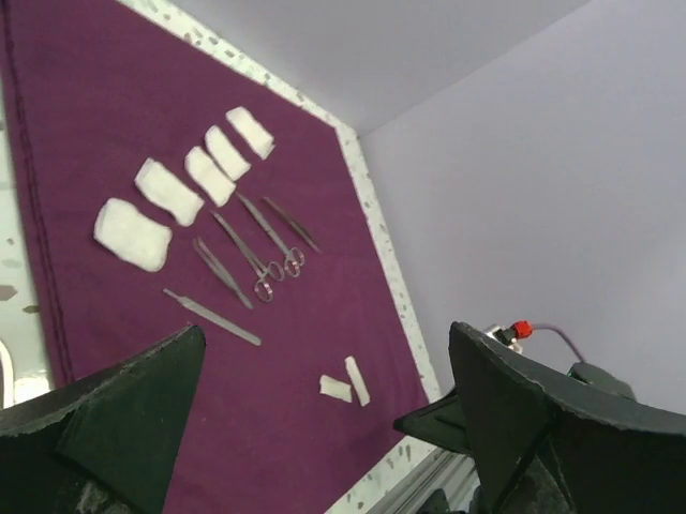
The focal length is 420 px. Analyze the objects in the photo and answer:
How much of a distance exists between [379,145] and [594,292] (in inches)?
22.50

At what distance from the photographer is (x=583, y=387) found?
0.291 ft

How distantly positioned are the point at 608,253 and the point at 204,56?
75.5 cm

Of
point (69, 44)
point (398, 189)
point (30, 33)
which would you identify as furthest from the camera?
point (398, 189)

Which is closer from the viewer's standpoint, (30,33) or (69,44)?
(30,33)

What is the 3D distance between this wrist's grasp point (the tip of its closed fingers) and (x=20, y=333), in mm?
250

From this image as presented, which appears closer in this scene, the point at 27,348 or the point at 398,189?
the point at 27,348

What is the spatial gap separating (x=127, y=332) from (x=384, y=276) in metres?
0.553

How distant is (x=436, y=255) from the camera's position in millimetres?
925

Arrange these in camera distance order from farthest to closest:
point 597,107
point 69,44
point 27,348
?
point 597,107 > point 69,44 > point 27,348

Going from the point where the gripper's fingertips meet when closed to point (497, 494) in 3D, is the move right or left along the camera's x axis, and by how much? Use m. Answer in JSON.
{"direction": "right", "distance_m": 0.045}

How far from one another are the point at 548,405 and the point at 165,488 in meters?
0.103

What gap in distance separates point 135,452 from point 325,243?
1.897 ft

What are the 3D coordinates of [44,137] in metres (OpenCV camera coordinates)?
(-0.249, -0.100, 0.336)

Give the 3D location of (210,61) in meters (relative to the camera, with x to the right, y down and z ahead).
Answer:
(-0.197, -0.282, 0.587)

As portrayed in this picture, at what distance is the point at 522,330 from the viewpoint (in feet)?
1.631

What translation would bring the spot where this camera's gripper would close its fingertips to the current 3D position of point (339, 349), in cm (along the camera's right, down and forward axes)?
(-0.7, 10.2, 44.4)

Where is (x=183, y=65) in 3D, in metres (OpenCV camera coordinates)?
(-0.213, -0.250, 0.532)

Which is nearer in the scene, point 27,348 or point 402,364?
point 27,348

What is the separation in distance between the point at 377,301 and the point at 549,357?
0.354 meters

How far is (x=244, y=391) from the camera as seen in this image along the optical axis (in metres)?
0.416

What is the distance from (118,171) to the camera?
1.270ft

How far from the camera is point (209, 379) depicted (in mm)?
386

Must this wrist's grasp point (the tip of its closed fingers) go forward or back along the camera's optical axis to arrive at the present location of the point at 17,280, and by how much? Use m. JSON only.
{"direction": "forward", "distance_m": 0.139}

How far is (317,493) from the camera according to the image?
44.7 centimetres

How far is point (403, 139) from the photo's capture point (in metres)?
0.992

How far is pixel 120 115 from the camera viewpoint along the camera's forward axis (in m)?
0.413
